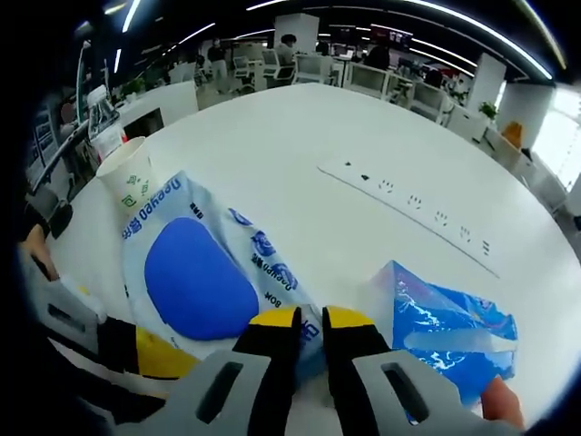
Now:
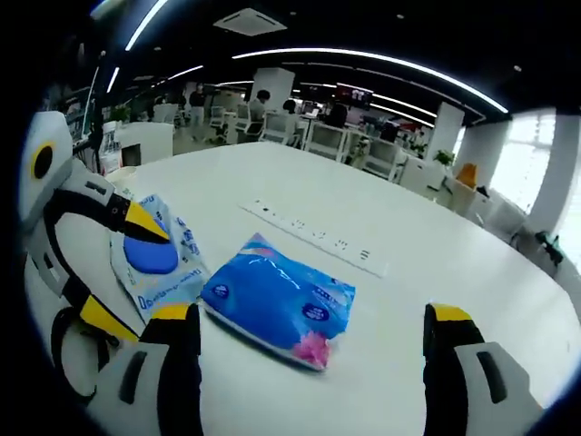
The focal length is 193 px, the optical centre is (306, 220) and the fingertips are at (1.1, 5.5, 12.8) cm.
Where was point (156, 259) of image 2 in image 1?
[217, 306]
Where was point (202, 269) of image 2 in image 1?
[315, 320]
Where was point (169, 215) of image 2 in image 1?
[215, 208]
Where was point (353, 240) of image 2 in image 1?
[472, 226]
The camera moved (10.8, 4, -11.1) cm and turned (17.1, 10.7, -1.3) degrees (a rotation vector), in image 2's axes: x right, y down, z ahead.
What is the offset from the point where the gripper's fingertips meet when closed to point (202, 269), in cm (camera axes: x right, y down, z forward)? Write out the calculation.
Same point in image 1: (315, 320)
Lens distortion: noticeable, but triangulation still works here
Corrected for the turn = (315, 320) rotated by (-17.1, -10.7, 1.3) degrees = (273, 411)
Disparity in y = 411 - 269 = 142 px
Pixels from centre = 411 - 220 = 191 px
Depth = (focal length * move down - pixels from centre * move ahead) / disparity = (193 * 4 - 191 * (-11.1)) / 142 = (772 - (-2120.1)) / 142 = 2892.1 / 142 = 20.4 cm
Right of the camera: about -12.6 cm
Down from the camera: about 5.9 cm
Offset = (right, down, depth) - fingertips = (-12.6, 5.9, 20.4) - (1.1, 5.5, 12.8) = (-13.7, 0.4, 7.6) cm
Is that point where the fingertips would close? no
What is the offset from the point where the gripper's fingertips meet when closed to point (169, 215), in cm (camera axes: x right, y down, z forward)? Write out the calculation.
Same point in image 1: (215, 208)
Lens distortion: noticeable, but triangulation still works here
Corrected for the turn = (215, 208) rotated by (-17.1, -10.7, 1.3) degrees = (162, 266)
Disparity in y = 266 - 215 = 51 px
Pixels from centre = 266 - 220 = 46 px
Depth = (focal length * move down - pixels from centre * move ahead) / disparity = (193 * 4 - 46 * (-11.1)) / 51 = (772 - (-510.6)) / 51 = 1282.6 / 51 = 25.1 cm
Right of the camera: about -22.1 cm
Down from the camera: about -0.8 cm
Offset = (right, down, depth) - fingertips = (-22.1, -0.8, 25.1) - (1.1, 5.5, 12.8) = (-23.2, -6.3, 12.3) cm
Is that point where the fingertips would close? no
